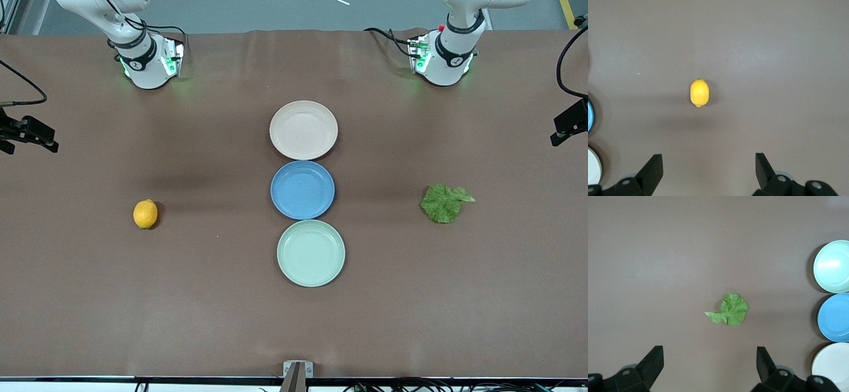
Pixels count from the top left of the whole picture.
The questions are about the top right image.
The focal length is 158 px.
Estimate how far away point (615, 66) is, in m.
0.544
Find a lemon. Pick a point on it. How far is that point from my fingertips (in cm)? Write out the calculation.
Where the fingertips would meet: at (709, 156), depth ≈ 16.4 cm
Lemon: at (699, 92), depth ≈ 48.9 cm
Ahead = object depth - fingertip depth = 48.9 - 16.4 = 32.5 cm
Right of the fingertips ≈ -5.2 cm
Down from the fingertips ≈ -7.9 cm
Distance = √(ahead² + right² + down²) = √(32.5² + (-5.2)² + (-7.9)²) = 33.8 cm
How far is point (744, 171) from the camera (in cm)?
59.1
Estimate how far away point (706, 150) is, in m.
0.583
